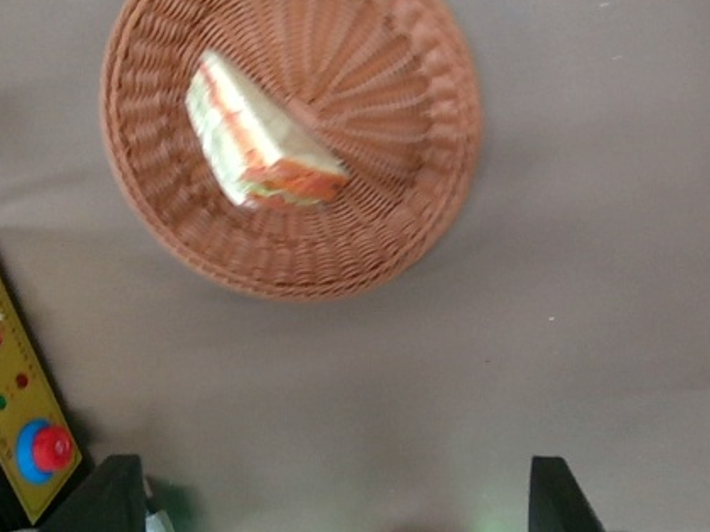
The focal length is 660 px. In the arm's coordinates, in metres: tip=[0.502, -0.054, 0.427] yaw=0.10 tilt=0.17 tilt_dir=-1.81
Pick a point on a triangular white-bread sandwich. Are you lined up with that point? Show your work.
Triangular white-bread sandwich: at (263, 158)
Where the gripper would land: (401, 161)
Gap right in the picture ≈ -0.088 m
Gap up in the picture ≈ 0.023 m
Picture right, in the arm's axes = (cos(yaw), sin(yaw)) = (cos(0.10), sin(0.10)) = (0.995, 0.100)
Picture up, in the arm's axes = (-sin(yaw), cos(yaw)) = (-0.100, 0.995)
Move = gap right × picture right + gap up × picture up = -0.088 × (0.995, 0.100) + 0.023 × (-0.100, 0.995) = (-0.090, 0.014) m
Goal = tip + move = (0.502, -0.054) + (-0.090, 0.014) = (0.412, -0.040) m
Distance to move = √((-0.090)² + 0.014²) = 0.091 m
Lined up (within 0.02 m)? 0.091 ≥ 0.02, so no
